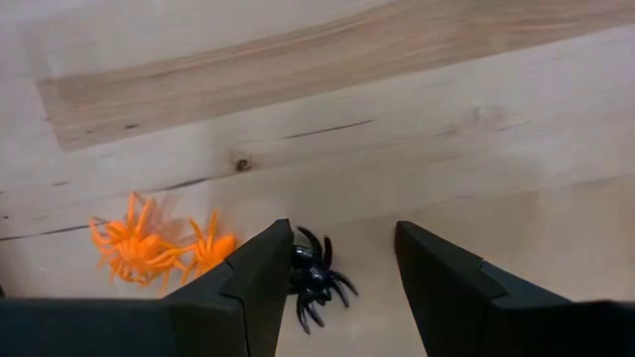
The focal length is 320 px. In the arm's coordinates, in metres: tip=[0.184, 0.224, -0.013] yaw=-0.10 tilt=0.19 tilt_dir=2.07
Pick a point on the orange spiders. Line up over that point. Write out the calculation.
Orange spiders: pixel (149, 245)
Going straight down, the gripper lands at: (349, 237)
Offset right in the picture: about -0.066 m
Offset up in the picture: about -0.002 m
Picture right, in the arm's axes = (cos(yaw), sin(yaw)) = (cos(-0.10), sin(-0.10)) = (0.995, -0.100)
Picture up, in the arm's axes = (-sin(yaw), cos(yaw)) = (0.100, 0.995)
Move = offset right * picture right + offset up * picture up = -0.066 * (0.995, -0.100) + (-0.002) * (0.100, 0.995) = (-0.066, 0.005) m
New position = tip + move = (0.184, 0.224) + (-0.066, 0.005) = (0.118, 0.229) m
Length of the move = sqrt((-0.066)^2 + 0.005^2) = 0.066 m
Lined up already (within 0.02 m)? 0.066 >= 0.02, so no
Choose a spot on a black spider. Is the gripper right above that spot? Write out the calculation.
Black spider: pixel (316, 279)
Going straight down, the gripper lands at: (349, 237)
Offset right in the picture: about -0.011 m
Offset up in the picture: about -0.014 m
Picture right, in the arm's axes = (cos(yaw), sin(yaw)) = (cos(-0.10), sin(-0.10)) = (0.995, -0.100)
Picture up, in the arm's axes = (-sin(yaw), cos(yaw)) = (0.100, 0.995)
Move = offset right * picture right + offset up * picture up = -0.011 * (0.995, -0.100) + (-0.014) * (0.100, 0.995) = (-0.012, -0.013) m
New position = tip + move = (0.184, 0.224) + (-0.012, -0.013) = (0.172, 0.211) m
Length of the move = sqrt((-0.012)^2 + (-0.013)^2) = 0.018 m
Lined up (within 0.02 m)? 0.018 < 0.02, so yes
